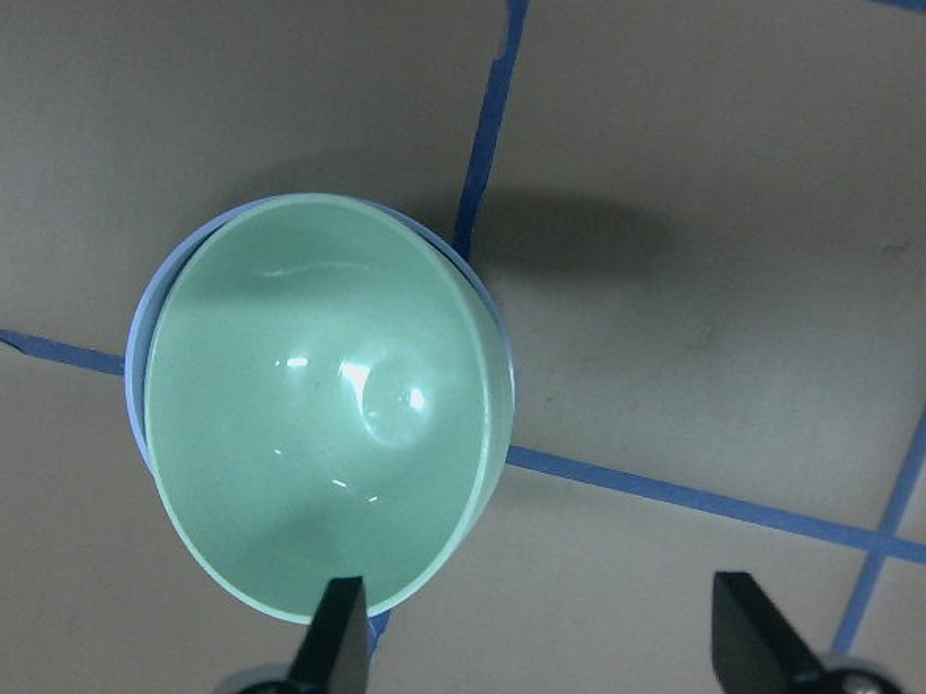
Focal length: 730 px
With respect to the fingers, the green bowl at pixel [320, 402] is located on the left.
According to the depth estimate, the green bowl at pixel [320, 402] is 338 mm from the camera.
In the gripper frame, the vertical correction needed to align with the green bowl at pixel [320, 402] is 10 mm up.
